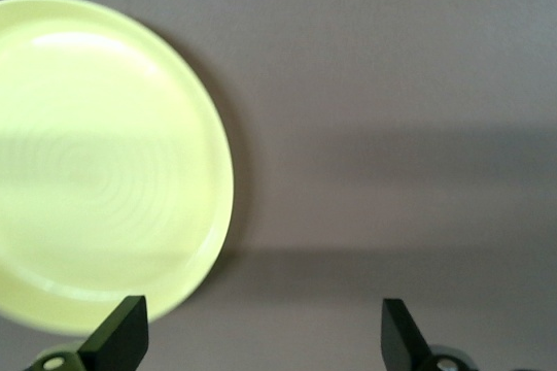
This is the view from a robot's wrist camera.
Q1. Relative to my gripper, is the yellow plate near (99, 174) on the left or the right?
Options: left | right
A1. left

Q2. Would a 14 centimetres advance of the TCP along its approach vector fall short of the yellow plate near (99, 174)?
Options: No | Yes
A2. No

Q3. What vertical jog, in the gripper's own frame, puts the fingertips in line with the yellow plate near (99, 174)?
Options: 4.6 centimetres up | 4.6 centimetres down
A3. 4.6 centimetres up

